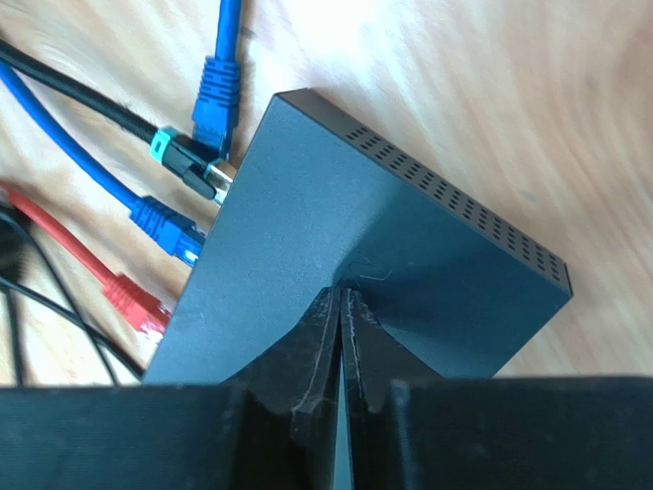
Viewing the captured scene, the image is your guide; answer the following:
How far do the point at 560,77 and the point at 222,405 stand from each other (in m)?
0.134

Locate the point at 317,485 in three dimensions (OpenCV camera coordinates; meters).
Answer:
(-0.001, 0.040, 0.081)

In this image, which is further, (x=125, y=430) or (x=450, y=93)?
(x=450, y=93)

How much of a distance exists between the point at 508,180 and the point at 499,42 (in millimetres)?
40

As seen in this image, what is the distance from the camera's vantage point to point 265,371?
84 mm

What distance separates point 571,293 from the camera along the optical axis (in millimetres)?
128

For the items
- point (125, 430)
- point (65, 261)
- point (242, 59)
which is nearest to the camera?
point (125, 430)

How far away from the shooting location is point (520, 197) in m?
0.146

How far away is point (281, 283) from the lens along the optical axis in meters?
0.156

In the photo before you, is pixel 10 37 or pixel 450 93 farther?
pixel 10 37

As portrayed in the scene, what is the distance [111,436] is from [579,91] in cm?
14.1

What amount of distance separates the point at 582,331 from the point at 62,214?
21.4cm

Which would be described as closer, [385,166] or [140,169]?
[385,166]

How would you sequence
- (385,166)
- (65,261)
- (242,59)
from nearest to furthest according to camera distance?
1. (385,166)
2. (242,59)
3. (65,261)

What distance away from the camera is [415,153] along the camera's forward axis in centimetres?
15.3

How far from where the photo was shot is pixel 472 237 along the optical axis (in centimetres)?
12.9

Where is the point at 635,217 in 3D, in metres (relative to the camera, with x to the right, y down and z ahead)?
(0.091, -0.008, 0.137)

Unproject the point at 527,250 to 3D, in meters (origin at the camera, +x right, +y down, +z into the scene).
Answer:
(0.058, 0.002, 0.136)

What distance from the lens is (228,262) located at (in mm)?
159

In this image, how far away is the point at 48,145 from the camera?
0.674ft

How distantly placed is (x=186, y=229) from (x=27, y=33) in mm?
99

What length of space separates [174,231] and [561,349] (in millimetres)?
142

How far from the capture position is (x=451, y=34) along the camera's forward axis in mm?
137
